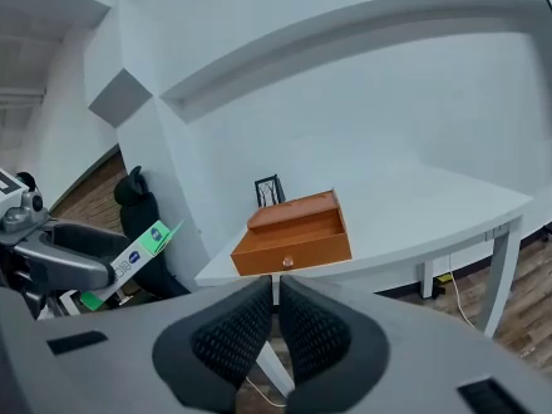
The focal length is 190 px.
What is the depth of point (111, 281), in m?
0.15
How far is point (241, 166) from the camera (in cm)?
102.0
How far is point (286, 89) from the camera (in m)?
0.88
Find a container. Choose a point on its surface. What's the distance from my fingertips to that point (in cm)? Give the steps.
Where the fingertips would meet: pixel (262, 270), depth ≈ 10.7 cm
Container: pixel (295, 232), depth ≈ 48.8 cm
Forward = object depth − fingertip depth = 48.8 − 10.7 = 38.1 cm
Right of the fingertips ≈ 6.3 cm
Down from the fingertips ≈ 8.3 cm
Total distance = √(forward² + right² + down²) = √(38.1² + 6.3² + 8.3²) = 39.5 cm
